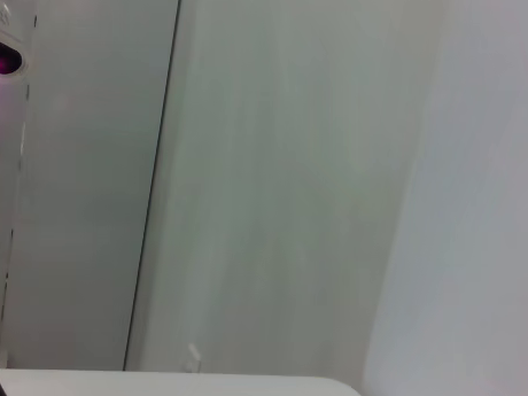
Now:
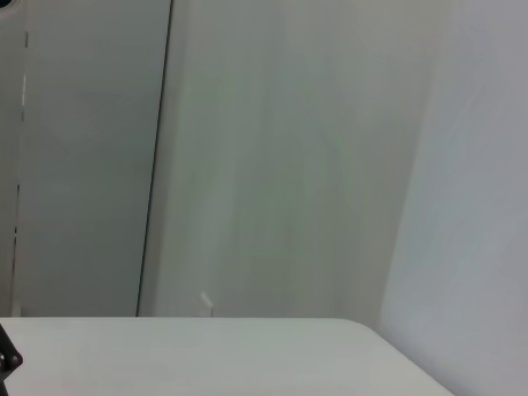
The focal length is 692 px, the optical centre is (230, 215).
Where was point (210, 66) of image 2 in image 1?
[206, 122]
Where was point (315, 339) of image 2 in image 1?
[298, 394]
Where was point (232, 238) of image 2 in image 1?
[222, 290]
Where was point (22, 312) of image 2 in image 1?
[9, 359]
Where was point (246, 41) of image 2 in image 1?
[240, 101]
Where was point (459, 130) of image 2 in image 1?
[439, 194]
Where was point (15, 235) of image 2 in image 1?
[7, 282]
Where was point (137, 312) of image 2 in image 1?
[124, 363]
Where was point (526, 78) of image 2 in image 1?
[501, 149]
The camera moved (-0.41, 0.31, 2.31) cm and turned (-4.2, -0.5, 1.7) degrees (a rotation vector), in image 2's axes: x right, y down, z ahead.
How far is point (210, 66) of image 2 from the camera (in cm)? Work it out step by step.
Match in image 1: (206, 122)
Lens distortion: small
Without the rotation = (206, 122) rotated by (4.2, 0.5, -1.7) degrees = (208, 70)
Disparity in y = 70 - 66 = 4 px, too small to triangulate
Depth ≈ 124.6 cm
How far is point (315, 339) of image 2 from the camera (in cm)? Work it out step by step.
Match in image 1: (298, 394)
Lens distortion: small
Without the rotation = (298, 394) rotated by (4.2, 0.5, -1.7) degrees = (307, 339)
Disparity in x = 307 - 315 = -8 px, too small to triangulate
Depth ≈ 68.2 cm
